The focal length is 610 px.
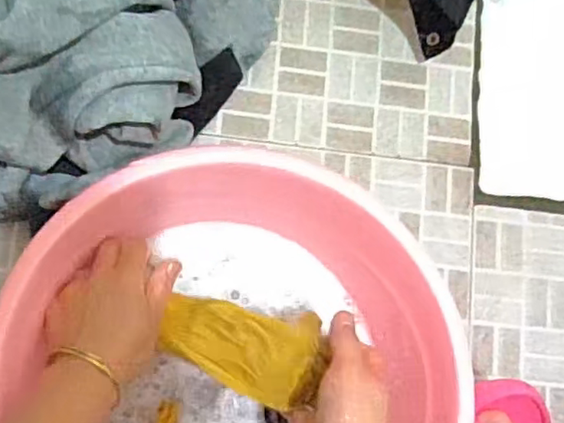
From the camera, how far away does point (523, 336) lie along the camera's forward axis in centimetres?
59.7

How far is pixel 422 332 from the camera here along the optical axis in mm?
468

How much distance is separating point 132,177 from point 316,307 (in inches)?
7.97

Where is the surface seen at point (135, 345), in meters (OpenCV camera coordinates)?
(-0.105, 0.097, 0.421)

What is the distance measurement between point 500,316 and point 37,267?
0.422m

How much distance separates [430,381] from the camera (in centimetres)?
46.2

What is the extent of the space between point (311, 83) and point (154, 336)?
297mm

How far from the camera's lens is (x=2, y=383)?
37.9 centimetres

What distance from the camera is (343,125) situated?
0.616m

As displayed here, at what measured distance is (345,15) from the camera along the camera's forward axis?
63.6 cm

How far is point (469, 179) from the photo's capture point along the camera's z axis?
625 millimetres

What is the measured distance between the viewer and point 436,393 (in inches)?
17.95

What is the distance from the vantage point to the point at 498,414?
49.5 centimetres

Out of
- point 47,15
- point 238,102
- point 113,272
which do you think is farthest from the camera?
point 238,102

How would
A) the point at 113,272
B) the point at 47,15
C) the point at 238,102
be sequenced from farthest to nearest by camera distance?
the point at 238,102 > the point at 113,272 > the point at 47,15

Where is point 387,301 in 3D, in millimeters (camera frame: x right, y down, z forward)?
(82, 74, 499)

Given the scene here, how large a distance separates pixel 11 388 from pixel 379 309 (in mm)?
293

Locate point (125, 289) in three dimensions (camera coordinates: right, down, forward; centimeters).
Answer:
(-11.5, 5.7, 43.1)

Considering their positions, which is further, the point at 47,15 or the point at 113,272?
the point at 113,272

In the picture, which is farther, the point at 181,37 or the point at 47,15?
the point at 181,37

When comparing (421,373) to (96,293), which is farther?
(421,373)

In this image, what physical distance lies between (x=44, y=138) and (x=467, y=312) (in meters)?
0.407

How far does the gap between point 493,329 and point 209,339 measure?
283mm
